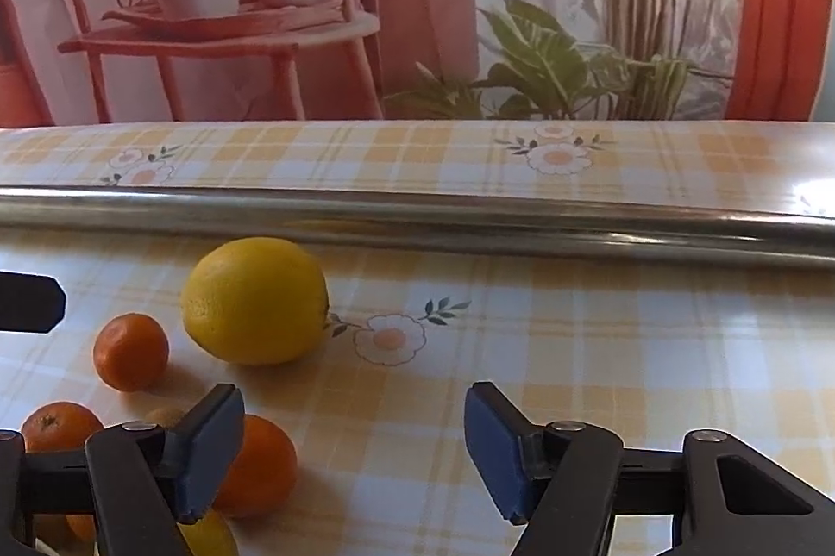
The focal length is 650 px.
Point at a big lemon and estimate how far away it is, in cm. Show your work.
Pixel: (255, 302)
Opposite edges: (181, 301), (328, 301)
Apparent size = 328 - 181 = 147 px
Physical size ≈ 6.1 cm
Distance from the camera = focal length · physical size / apparent size = 650 · 6.1 / 147 = 27.0 cm
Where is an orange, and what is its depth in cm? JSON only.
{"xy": [260, 477], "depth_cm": 20.4}
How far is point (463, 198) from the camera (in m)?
0.297
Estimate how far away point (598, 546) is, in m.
0.063
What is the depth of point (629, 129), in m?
0.384
